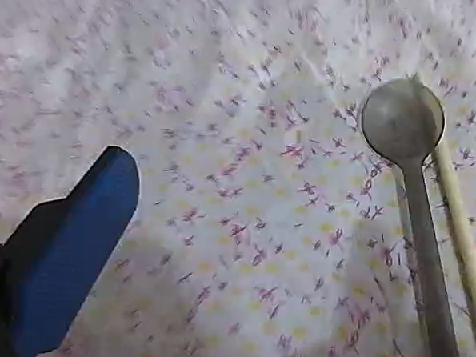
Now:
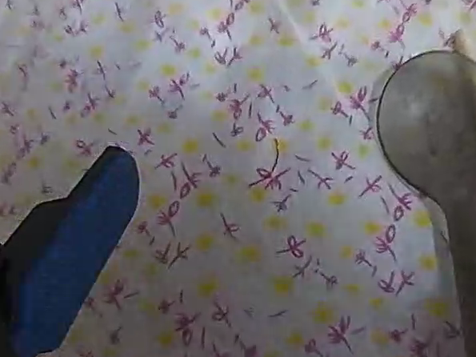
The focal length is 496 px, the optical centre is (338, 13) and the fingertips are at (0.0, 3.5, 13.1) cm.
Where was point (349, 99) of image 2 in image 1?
[345, 109]
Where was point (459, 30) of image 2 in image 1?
[417, 72]
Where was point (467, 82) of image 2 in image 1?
[420, 100]
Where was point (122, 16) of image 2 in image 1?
[194, 56]
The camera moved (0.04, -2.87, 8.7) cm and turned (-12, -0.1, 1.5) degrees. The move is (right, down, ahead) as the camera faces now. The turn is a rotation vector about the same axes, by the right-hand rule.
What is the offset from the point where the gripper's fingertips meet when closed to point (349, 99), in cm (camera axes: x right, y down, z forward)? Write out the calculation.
In image 1: (345, 109)
Lens distortion: small
Corrected for the turn = (345, 109) rotated by (12, 0.1, -1.5) degrees = (347, 4)
Parallax in y = 4 - 99 = -95 px
Pixels from centre = 4 - 13 = -9 px
Depth = (focal length × move down - pixels from centre × move ahead) / parallax = (496 × (-2.87) - (-9) × 8.7) / (-95) = (-1423.52 - (-78.3)) / (-95) = -1345.22 / (-95) = 14.2 cm
Right of the camera = (x - centre x) × depth / focal length = (349 - 338) × 14.2 / 496 = 0.3 cm
Down from the camera = (y - centre y) × depth / focal length = (99 - 13) × 14.2 / 496 = 2.5 cm
From the fingertips = (right, down, depth) - fingertips = (0.3, 2.5, 14.2) - (0.0, 3.5, 13.1) = (0.3, -1.0, 1.1) cm
Is that point where the fingertips would close? maybe
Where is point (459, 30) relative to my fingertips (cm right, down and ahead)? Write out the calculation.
In image 1: (417, 72)
Lens distortion: small
Corrected for the turn = (417, 72) rotated by (12, 0.1, -1.5) degrees = (418, -34)
Parallax in y = -34 - 30 = -64 px
Pixels from centre = -34 - 13 = -47 px
Depth = (focal length × move down - pixels from centre × move ahead) / parallax = (496 × (-2.87) - (-47) × 8.7) / (-64) = (-1423.52 - (-408.9)) / (-64) = -1014.62 / (-64) = 15.9 cm
Right of the camera = (x - centre x) × depth / focal length = (459 - 338) × 15.9 / 496 = 3.9 cm
Down from the camera = (y - centre y) × depth / focal length = (30 - 13) × 15.9 / 496 = 0.5 cm
From the fingertips = (right, down, depth) - fingertips = (3.9, 0.5, 15.9) - (0.0, 3.5, 13.1) = (3.9, -3.0, 2.8) cm
Is that point where the fingertips would close? no
